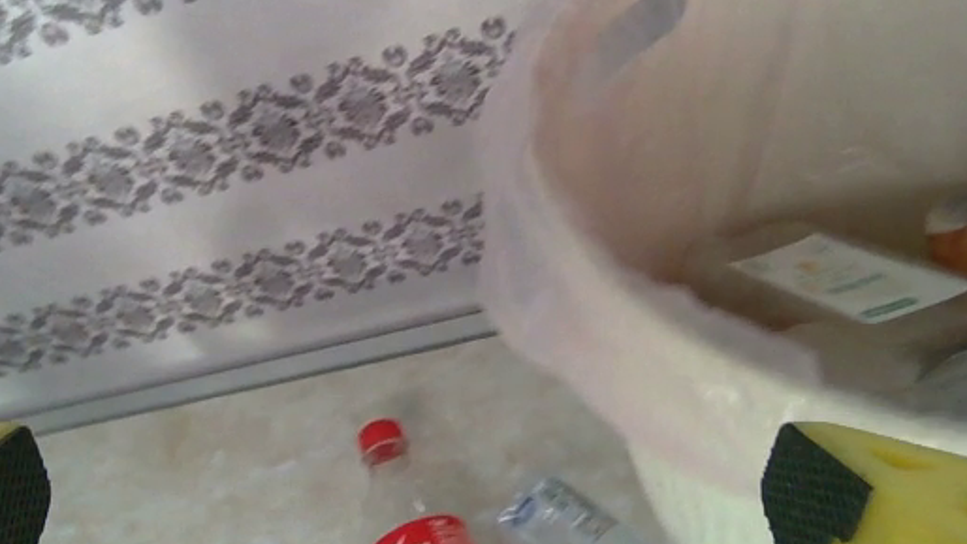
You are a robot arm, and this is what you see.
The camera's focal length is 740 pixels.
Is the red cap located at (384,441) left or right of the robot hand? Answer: Left
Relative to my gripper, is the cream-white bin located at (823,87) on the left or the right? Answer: Right
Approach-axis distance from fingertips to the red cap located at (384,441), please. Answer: Approximately 28.8 centimeters
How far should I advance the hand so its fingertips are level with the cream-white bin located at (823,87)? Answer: Approximately 28.8 centimeters
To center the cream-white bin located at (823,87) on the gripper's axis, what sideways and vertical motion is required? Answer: 21.4 centimeters to the right, 4.7 centimeters down
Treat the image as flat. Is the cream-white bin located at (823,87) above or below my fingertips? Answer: Above
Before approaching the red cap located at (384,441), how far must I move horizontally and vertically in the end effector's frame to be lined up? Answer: 1.1 centimeters to the left, 28.6 centimeters down
